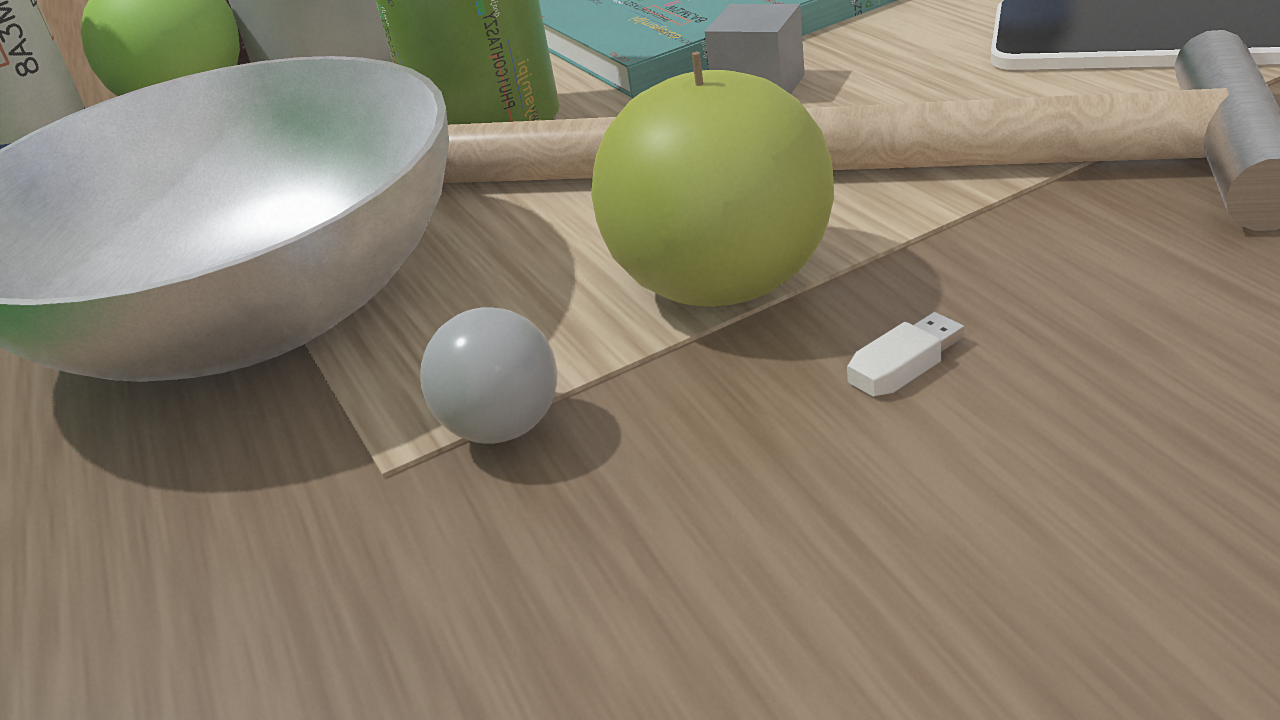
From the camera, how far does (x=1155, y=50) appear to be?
1.609 feet

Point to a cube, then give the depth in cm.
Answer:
(758, 42), 50.6 cm

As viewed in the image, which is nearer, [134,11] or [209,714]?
[209,714]

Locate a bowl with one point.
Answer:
(212,206)

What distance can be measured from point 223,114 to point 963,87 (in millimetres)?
317

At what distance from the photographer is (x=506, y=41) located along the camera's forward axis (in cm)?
49.3

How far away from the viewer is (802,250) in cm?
36.7

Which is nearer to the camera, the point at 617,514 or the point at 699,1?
the point at 617,514

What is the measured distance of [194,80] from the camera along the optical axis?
1.565ft

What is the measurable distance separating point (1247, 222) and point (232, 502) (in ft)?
1.107

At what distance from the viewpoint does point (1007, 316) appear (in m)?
0.369

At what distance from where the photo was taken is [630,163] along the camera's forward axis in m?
0.356

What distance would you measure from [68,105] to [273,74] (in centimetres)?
18.5

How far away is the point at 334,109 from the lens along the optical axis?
1.569ft

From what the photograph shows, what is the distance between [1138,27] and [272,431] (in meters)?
0.403

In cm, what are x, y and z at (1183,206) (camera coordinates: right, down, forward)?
(19.1, -5.4, 40.6)

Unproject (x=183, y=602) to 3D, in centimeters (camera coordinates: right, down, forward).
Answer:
(-12.5, 6.6, 31.7)

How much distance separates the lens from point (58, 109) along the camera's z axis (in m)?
0.590

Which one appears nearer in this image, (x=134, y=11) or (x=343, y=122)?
(x=343, y=122)
